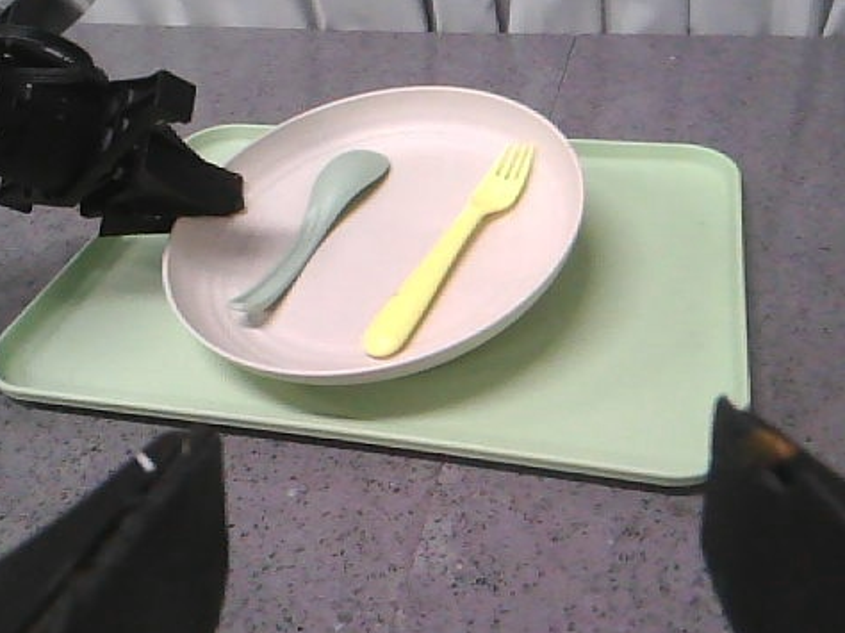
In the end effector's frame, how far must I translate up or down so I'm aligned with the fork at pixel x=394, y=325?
down: 12.4 centimeters

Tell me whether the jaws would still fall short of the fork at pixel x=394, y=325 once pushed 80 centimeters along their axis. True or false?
false

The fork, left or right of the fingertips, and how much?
left: 2.9 centimeters

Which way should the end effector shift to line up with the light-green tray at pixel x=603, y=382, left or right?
right

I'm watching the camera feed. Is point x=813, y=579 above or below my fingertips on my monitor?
below

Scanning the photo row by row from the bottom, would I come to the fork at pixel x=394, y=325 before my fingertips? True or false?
false

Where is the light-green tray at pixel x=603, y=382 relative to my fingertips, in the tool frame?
right: 7.1 centimeters, down: 13.4 centimeters, forward: 26.8 centimeters

